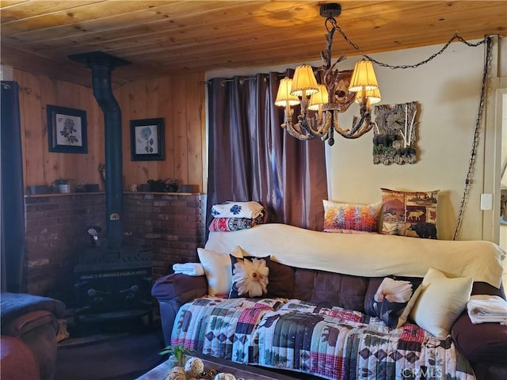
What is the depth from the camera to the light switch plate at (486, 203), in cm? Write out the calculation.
Opposite edges: (486, 193), (486, 210)
Real size across the line of sight ≈ 12.6 cm
Apparent size = 210 - 193 = 17 px
Focal length ≈ 390 px
Depth = focal length × real size / apparent size = 390 × 12.6 / 17 = 289.1 cm
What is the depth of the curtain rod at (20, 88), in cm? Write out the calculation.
Opposite edges: (0, 83), (32, 89)
Real size across the line of sight ≈ 28.2 cm
Apparent size = √((32 - 0)² + (89 - 83)²) = 33 px
Depth = focal length × real size / apparent size = 390 × 28.2 / 33 = 333.3 cm
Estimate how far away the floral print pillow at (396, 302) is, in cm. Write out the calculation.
Opposite edges: (408, 280), (387, 326)
Real size across the line of sight ≈ 32.2 cm
Apparent size = √((408 - 387)² + (326 - 280)²) = 51 px
Depth = focal length × real size / apparent size = 390 × 32.2 / 51 = 246.2 cm
